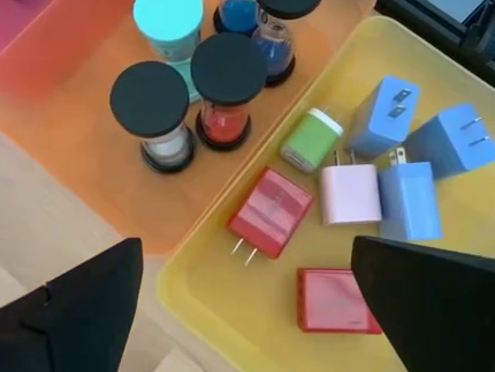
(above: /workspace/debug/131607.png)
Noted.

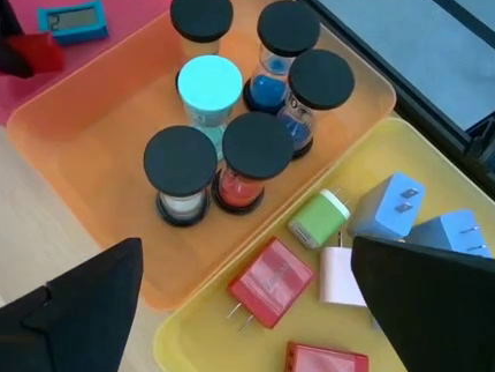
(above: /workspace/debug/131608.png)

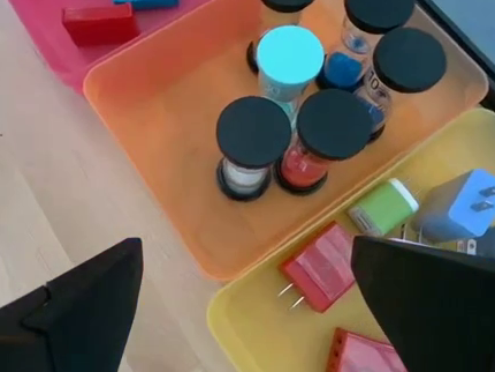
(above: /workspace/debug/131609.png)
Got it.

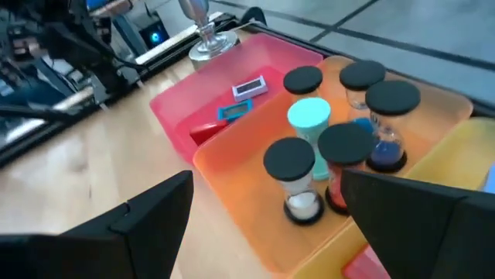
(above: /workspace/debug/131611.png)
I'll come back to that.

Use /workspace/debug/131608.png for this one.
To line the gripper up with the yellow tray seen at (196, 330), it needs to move 1.1 in left.
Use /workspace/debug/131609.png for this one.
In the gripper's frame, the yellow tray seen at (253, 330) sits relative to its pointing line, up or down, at 6.0 in down.
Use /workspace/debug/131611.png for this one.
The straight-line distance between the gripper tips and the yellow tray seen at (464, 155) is 10.0 in.
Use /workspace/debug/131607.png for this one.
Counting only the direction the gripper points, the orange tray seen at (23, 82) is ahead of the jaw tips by 8.1 in.
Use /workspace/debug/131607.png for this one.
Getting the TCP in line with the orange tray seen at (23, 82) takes 6.4 in left and 1.3 in up.
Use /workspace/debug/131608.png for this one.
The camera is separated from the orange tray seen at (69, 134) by 13.1 in.
